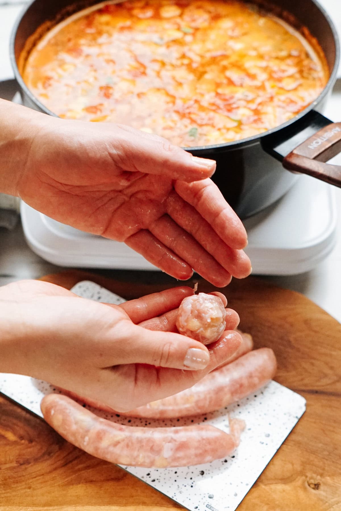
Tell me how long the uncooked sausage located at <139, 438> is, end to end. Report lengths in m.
Somewhere around 0.135 m.
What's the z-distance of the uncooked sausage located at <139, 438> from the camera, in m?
0.530 m, roughly.
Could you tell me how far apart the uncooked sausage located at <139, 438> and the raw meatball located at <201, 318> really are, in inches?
Best guess: 4.2 in.
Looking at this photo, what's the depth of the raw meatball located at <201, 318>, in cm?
It's about 49.5 cm away.
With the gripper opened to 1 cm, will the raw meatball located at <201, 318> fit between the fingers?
nope
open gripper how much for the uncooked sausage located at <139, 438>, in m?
I'd say 0.028 m.
